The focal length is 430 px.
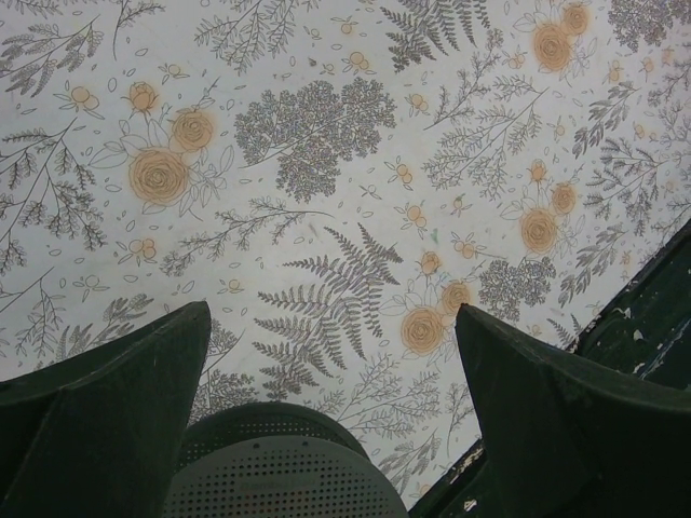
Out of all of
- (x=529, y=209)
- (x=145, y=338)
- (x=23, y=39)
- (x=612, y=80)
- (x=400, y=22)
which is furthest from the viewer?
(x=612, y=80)

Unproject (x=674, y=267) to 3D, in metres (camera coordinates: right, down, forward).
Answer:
(0.357, 0.004, 0.443)

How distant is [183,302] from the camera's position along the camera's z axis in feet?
0.994

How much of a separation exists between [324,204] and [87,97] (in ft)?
0.586

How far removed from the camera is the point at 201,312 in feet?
0.462

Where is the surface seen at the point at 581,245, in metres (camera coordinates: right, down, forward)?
(0.235, -0.017, 0.403)

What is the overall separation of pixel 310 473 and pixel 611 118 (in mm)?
424

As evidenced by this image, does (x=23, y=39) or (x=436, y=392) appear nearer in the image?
(x=23, y=39)

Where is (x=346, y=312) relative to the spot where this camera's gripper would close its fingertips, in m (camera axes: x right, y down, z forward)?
(0.009, 0.021, 0.188)

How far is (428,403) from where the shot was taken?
35.9 cm

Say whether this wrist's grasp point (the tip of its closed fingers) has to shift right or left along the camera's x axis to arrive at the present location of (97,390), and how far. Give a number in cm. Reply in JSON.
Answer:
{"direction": "left", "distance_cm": 4.4}

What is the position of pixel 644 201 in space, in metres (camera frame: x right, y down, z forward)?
(0.312, -0.063, 0.426)

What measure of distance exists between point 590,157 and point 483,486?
326mm

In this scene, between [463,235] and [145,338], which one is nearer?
[145,338]

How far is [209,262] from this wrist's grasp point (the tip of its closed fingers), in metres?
0.183

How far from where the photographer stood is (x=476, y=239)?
370 mm

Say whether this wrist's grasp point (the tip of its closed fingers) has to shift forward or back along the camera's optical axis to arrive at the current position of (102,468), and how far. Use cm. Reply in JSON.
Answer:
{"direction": "back", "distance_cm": 6.8}

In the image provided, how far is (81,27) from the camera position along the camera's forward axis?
28.1cm

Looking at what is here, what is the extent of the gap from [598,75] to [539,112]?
0.272 ft

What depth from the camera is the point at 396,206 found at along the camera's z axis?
1.143 feet

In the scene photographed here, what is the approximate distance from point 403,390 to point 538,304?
15.2cm

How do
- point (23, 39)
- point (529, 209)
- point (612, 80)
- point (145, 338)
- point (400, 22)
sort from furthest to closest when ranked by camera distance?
1. point (612, 80)
2. point (529, 209)
3. point (400, 22)
4. point (23, 39)
5. point (145, 338)

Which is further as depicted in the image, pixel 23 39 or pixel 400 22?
pixel 400 22

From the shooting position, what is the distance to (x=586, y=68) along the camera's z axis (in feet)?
1.319

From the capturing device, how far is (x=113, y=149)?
288 millimetres

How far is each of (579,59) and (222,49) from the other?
1.083 feet

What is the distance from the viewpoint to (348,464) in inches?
10.61
